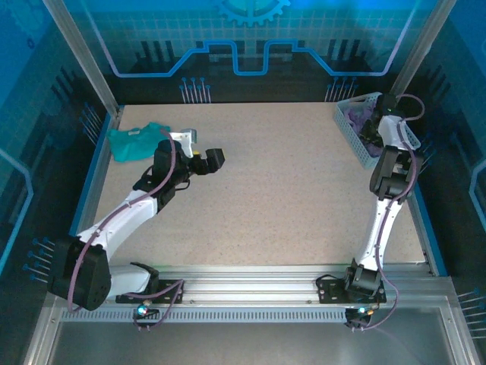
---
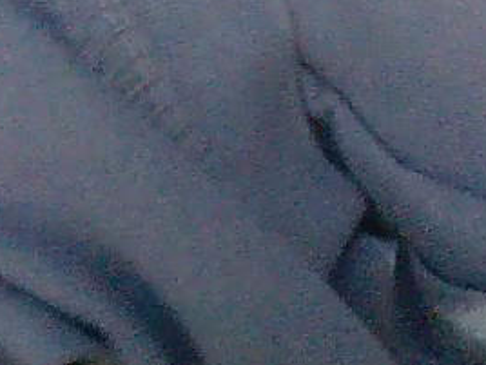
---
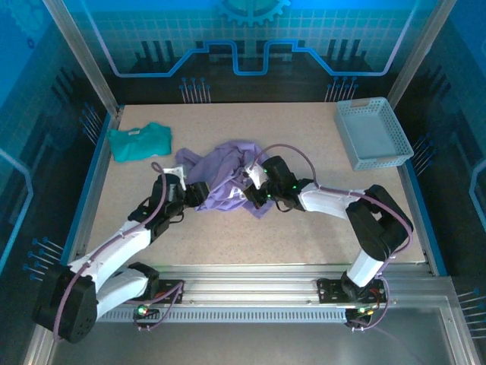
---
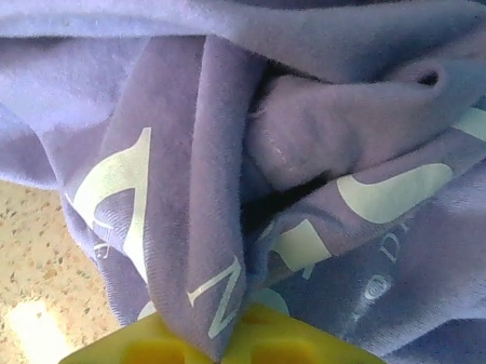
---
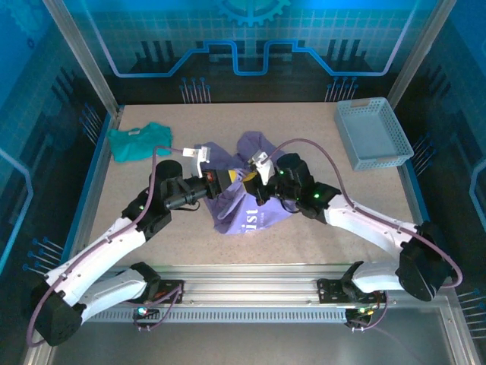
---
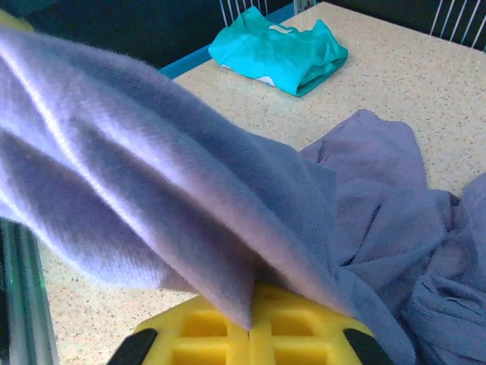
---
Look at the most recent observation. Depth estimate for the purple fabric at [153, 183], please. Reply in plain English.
Along the camera's viewing axis, the purple fabric at [153, 183] is 5.7 cm out.
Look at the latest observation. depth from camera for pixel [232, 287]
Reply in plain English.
The estimated depth of pixel [232, 287] from the camera is 6.4 cm.
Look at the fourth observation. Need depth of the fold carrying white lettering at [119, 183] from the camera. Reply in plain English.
Along the camera's viewing axis, the fold carrying white lettering at [119, 183] is 8.6 cm out.
